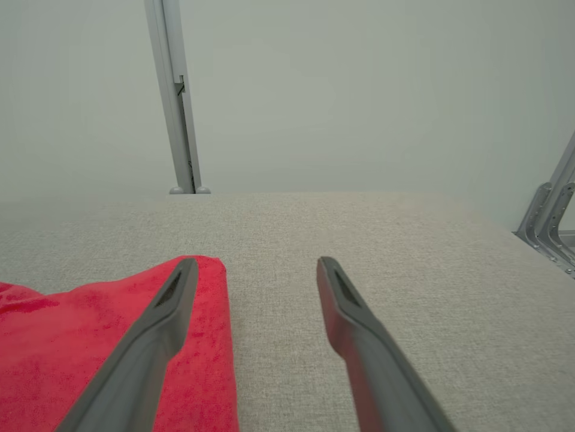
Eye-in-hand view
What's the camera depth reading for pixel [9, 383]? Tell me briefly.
Looks like 128 millimetres.

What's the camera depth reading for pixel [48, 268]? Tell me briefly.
Looks like 254 millimetres.

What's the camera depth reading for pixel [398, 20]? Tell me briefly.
Looks like 664 millimetres.

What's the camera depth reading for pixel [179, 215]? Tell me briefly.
Looks like 371 millimetres.

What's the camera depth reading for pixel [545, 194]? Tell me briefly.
Looks like 906 millimetres.

